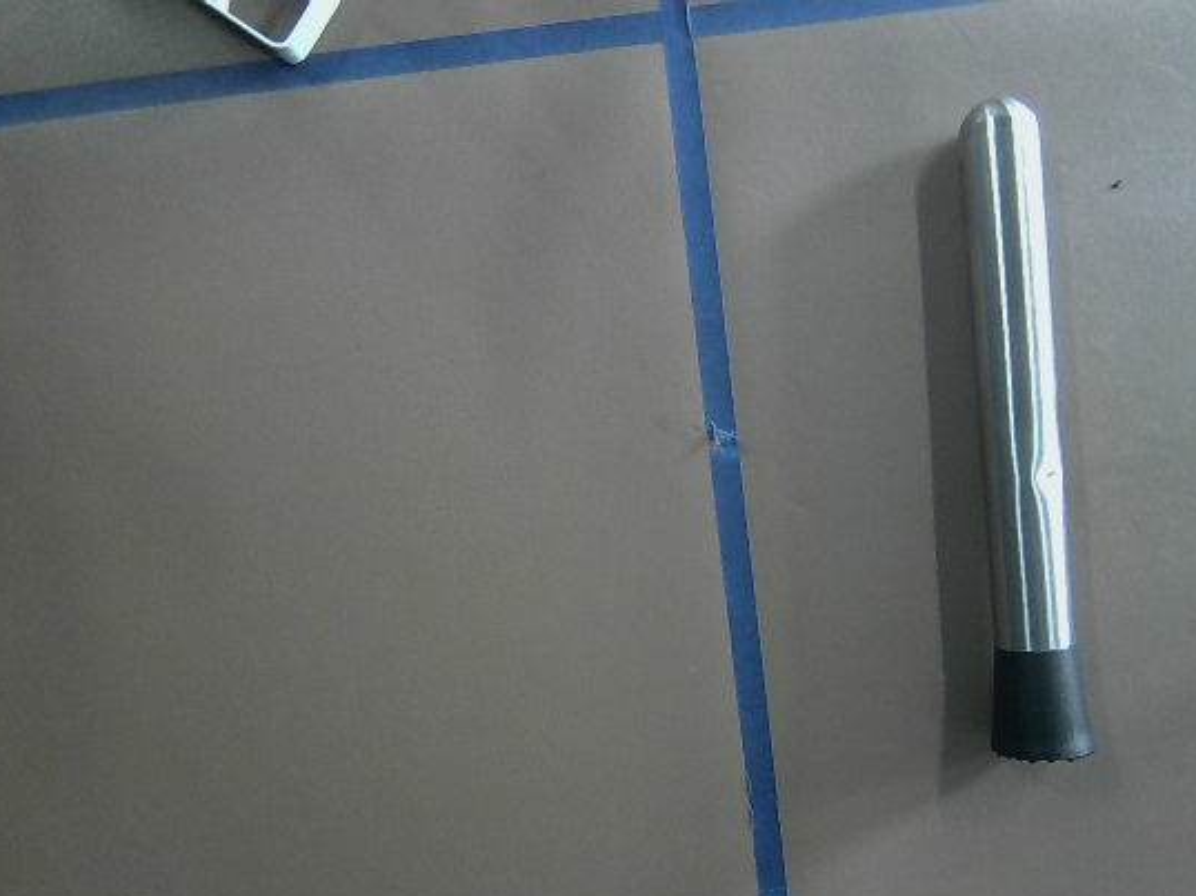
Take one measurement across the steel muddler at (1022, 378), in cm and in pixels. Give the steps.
Physical size ≈ 20.8 cm
Edges: (1008, 98), (1042, 762)
Size in the image = sqrt((1042 - 1008)^2 + (762 - 98)^2) = 665 px
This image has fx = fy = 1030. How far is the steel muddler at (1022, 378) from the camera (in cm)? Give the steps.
Distance = focal length * physical size / size in the image = 1030 * 20.8 / 665 = 32.2 cm
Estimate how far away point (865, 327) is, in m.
0.341
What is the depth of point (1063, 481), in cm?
34.5
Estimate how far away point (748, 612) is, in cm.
34.9
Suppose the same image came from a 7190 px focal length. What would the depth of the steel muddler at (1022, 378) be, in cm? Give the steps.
Distance = focal length * physical size / size in the image = 7190 * 20.8 / 665 = 224.9 cm
